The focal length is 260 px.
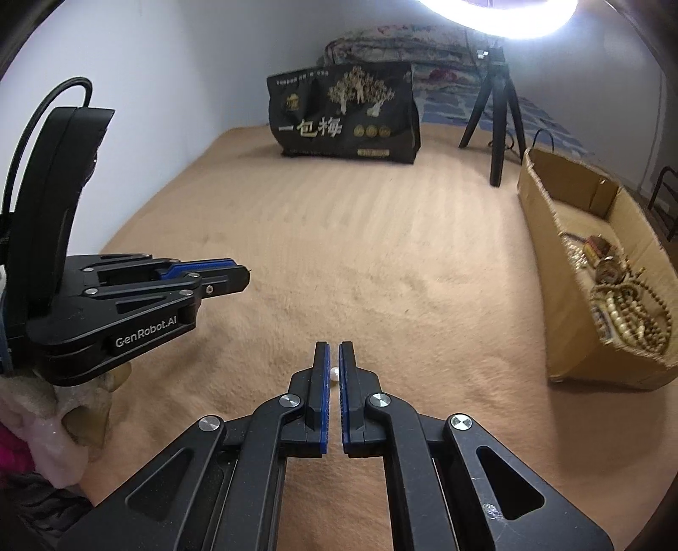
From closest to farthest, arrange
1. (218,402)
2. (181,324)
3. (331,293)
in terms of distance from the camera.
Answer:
1. (181,324)
2. (218,402)
3. (331,293)

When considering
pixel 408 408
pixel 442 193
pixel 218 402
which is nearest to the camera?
pixel 408 408

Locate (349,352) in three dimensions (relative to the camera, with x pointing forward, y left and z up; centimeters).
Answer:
(11.2, -0.7, -3.1)

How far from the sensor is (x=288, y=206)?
295 millimetres

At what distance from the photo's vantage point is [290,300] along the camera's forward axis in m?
0.20

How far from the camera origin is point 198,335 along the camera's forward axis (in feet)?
0.65

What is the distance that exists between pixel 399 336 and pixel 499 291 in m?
0.09

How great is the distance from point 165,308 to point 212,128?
2.076 feet

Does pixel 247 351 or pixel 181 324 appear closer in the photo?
pixel 181 324

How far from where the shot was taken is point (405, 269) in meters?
0.21

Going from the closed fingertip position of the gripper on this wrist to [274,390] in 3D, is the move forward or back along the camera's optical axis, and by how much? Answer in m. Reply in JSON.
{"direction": "forward", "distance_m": 0.029}

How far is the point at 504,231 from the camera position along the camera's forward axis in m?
0.22

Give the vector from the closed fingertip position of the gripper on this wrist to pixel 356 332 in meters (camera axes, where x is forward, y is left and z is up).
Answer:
(0.048, -0.014, 0.002)

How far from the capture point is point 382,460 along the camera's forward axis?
0.12m

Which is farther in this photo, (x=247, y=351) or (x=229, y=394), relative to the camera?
(x=247, y=351)

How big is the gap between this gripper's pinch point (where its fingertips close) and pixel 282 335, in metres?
0.07

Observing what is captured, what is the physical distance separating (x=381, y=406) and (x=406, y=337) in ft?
0.33

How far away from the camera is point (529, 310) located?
0.526ft

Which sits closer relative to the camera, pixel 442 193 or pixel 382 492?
pixel 382 492

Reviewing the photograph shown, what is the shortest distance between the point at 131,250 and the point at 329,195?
0.31 meters

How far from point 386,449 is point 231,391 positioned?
136 millimetres

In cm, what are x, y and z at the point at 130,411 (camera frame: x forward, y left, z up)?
(15.4, 17.7, -11.3)

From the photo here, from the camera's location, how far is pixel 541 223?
0.17 m

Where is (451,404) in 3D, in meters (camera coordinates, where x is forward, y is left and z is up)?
(0.134, -0.071, -0.074)

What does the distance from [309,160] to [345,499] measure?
413mm

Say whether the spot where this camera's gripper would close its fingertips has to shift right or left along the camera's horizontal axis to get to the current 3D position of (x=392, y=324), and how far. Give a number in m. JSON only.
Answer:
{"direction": "right", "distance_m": 0.039}

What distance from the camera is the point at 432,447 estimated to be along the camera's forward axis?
0.06 m
